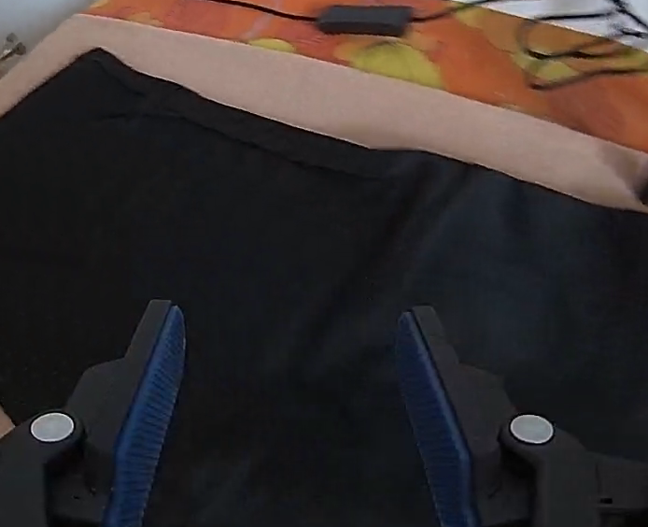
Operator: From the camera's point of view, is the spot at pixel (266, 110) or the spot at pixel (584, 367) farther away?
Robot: the spot at pixel (266, 110)
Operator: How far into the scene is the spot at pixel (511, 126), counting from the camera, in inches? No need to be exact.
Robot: 13 inches
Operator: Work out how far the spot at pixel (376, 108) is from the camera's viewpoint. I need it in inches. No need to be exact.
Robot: 13 inches
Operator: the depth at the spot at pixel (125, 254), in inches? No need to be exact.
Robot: 11 inches
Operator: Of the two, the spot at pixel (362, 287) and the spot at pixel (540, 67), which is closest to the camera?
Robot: the spot at pixel (362, 287)
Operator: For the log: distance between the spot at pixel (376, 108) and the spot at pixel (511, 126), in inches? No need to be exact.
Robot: 3 inches
